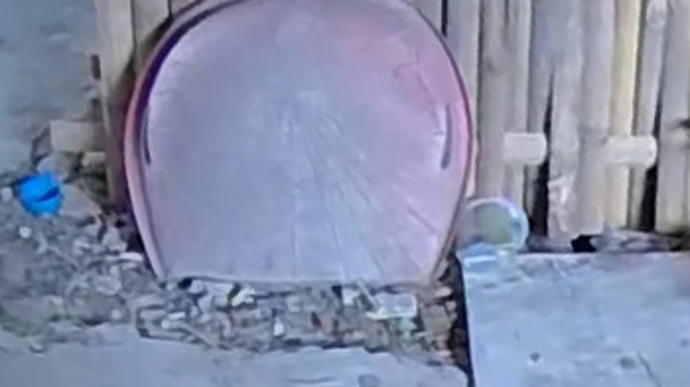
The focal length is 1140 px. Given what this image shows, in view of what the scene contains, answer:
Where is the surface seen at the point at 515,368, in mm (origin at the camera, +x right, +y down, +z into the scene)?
(197, 202, 1351)

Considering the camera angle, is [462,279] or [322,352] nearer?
[322,352]

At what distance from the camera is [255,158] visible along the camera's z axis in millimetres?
1449

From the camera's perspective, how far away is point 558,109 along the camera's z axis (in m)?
1.587

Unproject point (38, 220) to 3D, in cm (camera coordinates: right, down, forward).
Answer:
(-44.1, 3.9, 163.3)

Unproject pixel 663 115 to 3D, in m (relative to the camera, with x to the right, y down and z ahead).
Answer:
(0.425, -0.105, 1.548)

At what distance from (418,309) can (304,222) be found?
186 millimetres

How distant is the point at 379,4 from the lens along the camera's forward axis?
4.844 ft

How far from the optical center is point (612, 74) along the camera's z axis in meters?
1.568

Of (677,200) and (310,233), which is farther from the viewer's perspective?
(677,200)

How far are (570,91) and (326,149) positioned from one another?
380mm

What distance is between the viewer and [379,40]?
1.428 meters

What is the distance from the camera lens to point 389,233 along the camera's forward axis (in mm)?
1462

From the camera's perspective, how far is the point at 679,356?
4.502 ft

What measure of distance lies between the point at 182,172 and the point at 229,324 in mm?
214

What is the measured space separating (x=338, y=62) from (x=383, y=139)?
112 mm

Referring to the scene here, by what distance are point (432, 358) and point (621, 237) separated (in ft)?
1.208

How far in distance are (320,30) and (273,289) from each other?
0.337 metres

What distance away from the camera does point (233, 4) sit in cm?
150.3

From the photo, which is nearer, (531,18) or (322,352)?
(322,352)

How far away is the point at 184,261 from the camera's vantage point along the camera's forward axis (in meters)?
1.489
